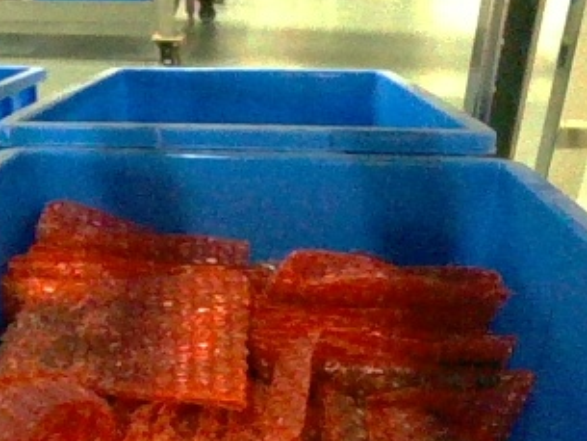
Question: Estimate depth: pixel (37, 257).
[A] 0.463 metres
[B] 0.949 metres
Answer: A

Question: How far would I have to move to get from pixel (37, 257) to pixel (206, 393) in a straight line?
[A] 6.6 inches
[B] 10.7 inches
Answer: A

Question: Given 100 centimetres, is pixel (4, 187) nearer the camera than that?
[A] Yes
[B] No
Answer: A

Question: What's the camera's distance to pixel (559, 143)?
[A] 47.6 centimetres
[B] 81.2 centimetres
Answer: B

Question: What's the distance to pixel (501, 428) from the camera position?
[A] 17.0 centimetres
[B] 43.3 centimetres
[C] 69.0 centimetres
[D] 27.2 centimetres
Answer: B

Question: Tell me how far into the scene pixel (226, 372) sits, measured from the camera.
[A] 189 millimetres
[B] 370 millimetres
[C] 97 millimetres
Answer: B

